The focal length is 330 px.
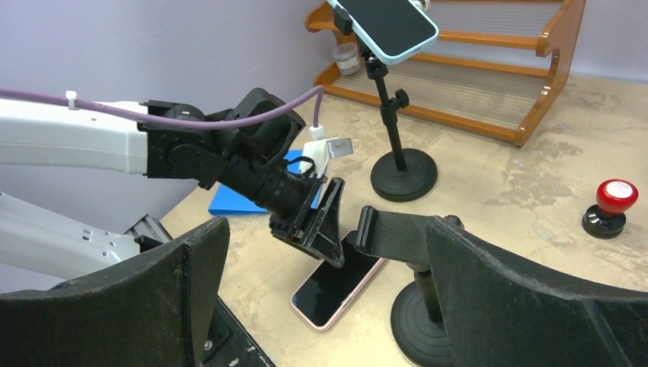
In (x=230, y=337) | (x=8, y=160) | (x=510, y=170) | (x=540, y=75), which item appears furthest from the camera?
(x=540, y=75)

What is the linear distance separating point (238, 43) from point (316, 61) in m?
0.218

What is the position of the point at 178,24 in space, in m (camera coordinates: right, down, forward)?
(-0.284, -0.309, 0.616)

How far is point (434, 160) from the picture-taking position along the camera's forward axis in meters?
0.577

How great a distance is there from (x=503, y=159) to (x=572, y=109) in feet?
0.515

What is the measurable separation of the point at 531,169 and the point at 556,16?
0.693ft

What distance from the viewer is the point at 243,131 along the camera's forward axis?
335 mm

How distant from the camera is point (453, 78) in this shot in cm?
70.2

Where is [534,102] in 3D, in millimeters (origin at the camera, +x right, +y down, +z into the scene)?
(362, -153, 583)

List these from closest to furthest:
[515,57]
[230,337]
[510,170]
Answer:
[230,337] < [510,170] < [515,57]

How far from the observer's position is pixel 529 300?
72mm

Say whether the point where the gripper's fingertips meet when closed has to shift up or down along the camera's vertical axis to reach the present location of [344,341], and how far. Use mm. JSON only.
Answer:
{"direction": "down", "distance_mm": 183}

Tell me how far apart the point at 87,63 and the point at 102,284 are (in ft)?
2.093

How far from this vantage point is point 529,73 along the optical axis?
615mm

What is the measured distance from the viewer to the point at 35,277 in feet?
2.020

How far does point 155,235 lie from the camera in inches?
26.90

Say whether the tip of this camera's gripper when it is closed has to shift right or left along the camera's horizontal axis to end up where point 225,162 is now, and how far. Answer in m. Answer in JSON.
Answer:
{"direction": "left", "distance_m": 0.106}

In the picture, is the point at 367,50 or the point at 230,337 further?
the point at 230,337

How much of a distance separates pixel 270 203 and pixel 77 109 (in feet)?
0.680

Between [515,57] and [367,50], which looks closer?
[367,50]

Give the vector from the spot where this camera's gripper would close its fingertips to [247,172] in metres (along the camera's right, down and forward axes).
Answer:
(-0.090, -0.033, 0.217)

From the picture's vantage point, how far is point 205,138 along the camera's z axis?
325 millimetres

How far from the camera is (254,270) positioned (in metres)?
0.549

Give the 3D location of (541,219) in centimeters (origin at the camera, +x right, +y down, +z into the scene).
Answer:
(28.9, 4.1, 45.0)

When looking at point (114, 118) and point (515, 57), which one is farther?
point (515, 57)

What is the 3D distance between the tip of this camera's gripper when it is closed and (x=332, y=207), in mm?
280

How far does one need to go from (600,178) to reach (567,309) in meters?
0.522
